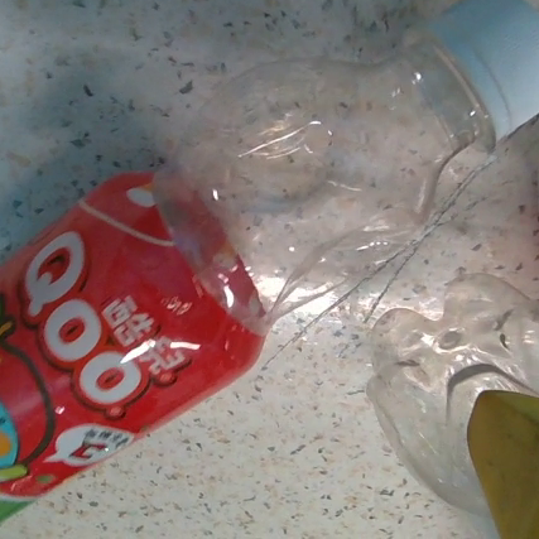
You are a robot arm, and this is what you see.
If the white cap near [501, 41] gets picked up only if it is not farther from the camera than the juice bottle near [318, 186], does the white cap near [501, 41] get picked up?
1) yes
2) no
1
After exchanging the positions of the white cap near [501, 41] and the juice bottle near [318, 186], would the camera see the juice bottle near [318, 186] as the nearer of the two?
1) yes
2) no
1
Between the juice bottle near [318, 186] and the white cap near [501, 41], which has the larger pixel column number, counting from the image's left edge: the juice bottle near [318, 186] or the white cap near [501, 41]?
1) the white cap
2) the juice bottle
1
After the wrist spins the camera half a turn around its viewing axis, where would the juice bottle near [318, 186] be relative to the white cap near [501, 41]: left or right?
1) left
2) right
2
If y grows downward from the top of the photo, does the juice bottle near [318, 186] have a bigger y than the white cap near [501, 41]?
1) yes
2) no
1
